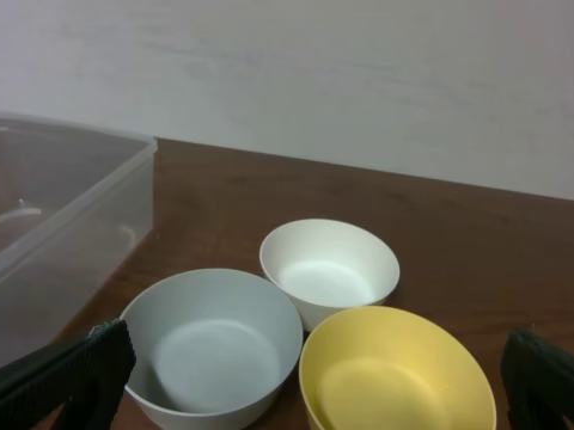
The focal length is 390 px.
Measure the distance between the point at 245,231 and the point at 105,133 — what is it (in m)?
0.170

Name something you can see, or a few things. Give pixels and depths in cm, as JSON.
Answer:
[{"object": "pale wall", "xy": [411, 72], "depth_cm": 52.3}]

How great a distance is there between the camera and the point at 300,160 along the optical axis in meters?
0.616

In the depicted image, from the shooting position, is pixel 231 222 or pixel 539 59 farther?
pixel 539 59

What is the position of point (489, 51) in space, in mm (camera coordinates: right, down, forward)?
(269, -217, 495)

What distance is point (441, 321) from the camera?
1.117 ft

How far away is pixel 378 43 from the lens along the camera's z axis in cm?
51.2

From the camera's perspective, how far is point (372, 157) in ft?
1.955

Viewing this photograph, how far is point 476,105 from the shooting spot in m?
0.532

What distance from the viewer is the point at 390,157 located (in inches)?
23.28

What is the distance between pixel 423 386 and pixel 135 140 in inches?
12.92

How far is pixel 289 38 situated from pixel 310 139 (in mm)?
145

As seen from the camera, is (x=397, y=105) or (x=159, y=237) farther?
(x=397, y=105)

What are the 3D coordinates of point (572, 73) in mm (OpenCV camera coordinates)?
(383, -190, 492)

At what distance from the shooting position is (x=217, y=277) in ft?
1.009

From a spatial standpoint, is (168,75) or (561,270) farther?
(168,75)

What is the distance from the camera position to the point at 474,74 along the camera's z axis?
0.512 metres

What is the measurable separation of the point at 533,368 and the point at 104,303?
327 mm
